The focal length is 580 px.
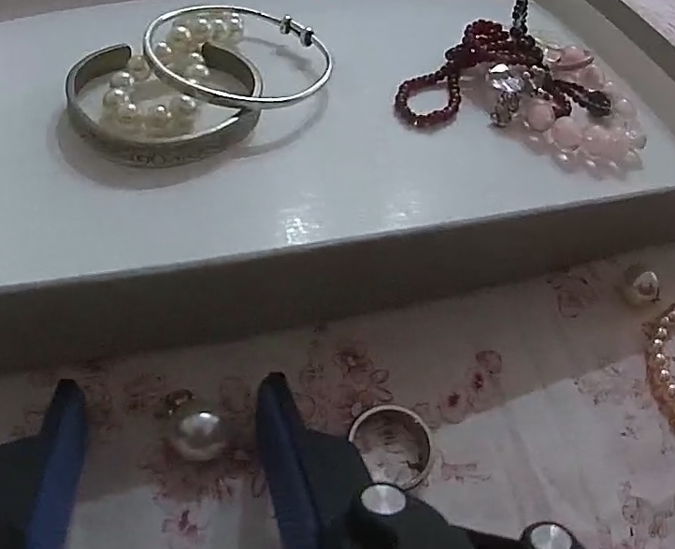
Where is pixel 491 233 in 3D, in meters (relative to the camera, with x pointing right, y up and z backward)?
(0.037, 0.009, -0.135)

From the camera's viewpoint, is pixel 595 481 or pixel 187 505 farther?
pixel 595 481

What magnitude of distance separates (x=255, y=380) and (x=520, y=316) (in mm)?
78

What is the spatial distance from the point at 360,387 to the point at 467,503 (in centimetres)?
3.9

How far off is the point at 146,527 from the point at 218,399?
3.4cm

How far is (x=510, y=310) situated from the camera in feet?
0.528

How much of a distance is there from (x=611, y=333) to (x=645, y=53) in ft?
0.581

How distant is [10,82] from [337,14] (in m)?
0.147

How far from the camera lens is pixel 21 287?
9.5cm

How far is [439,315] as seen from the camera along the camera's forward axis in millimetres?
155

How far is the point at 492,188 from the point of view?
190 mm

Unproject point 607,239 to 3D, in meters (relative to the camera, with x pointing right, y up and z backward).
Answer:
(0.086, 0.010, -0.167)

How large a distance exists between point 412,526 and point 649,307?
0.464 feet

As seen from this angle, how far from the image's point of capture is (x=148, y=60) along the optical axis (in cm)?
17.5

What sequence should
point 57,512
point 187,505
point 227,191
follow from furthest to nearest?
point 227,191, point 187,505, point 57,512

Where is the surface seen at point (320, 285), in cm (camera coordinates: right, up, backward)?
(-0.4, -0.2, -12.8)

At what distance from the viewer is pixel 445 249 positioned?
0.438ft

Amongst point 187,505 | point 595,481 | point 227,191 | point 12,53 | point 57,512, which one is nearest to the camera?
point 57,512

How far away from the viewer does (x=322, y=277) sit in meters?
0.125

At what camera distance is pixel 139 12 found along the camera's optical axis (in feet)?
0.731

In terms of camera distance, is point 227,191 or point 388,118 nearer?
point 227,191

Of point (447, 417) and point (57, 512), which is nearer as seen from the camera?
point (57, 512)

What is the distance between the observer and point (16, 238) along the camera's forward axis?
0.461ft
